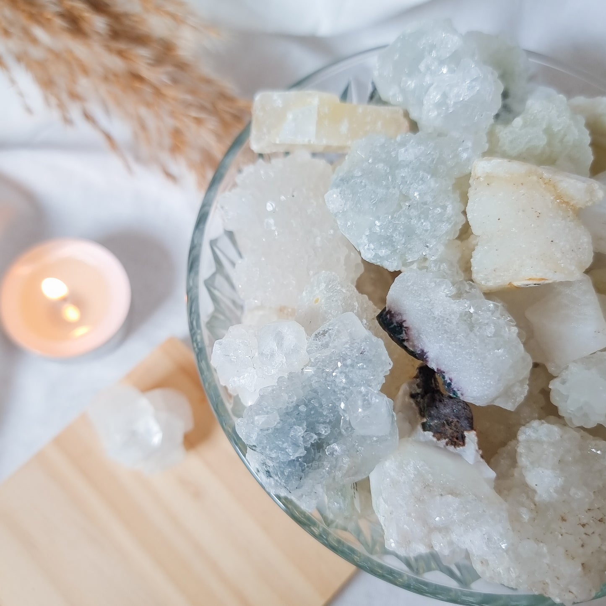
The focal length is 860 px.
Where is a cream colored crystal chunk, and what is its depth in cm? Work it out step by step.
Location: (317, 122)
Edges: (253, 122), (408, 122)
Size in pixels = 408 − 253 = 155 px
Actual size ≈ 4.3 cm
Distance = focal length × actual size ÷ size in pixels = 860 × 4.3 ÷ 155 = 23.9 cm
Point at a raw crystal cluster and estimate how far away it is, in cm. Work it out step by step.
Location: (323, 415)
Edges: (278, 494), (371, 336)
Size in pixels = √((371 − 278)² + (494 − 336)²) = 183 px
Actual size ≈ 4.4 cm
Distance = focal length × actual size ÷ size in pixels = 860 × 4.4 ÷ 183 = 20.7 cm
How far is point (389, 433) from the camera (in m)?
0.20
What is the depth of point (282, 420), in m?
0.20
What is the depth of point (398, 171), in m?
0.21
